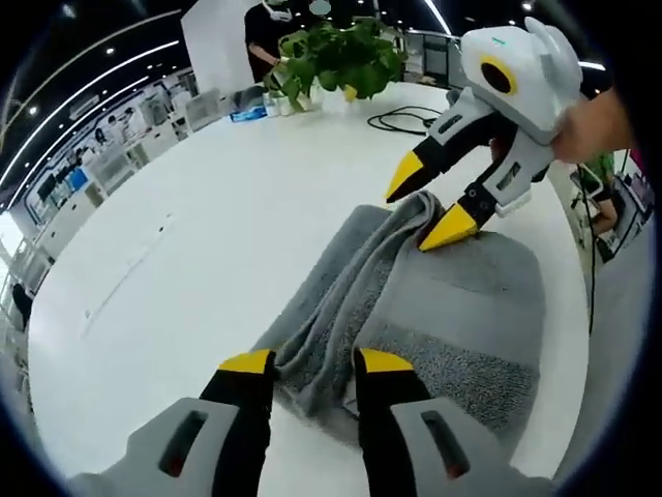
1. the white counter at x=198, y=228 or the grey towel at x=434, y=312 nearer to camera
The grey towel is nearer the lens.
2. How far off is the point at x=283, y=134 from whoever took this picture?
It's roughly 45.0 centimetres from the lens.
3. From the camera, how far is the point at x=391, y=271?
Close to 15.1 centimetres.
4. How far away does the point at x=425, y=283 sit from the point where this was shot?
It's 14.1 centimetres away.
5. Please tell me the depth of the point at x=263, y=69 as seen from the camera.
102.5 centimetres.
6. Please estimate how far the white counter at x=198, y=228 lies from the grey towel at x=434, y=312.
roughly 28.2 centimetres
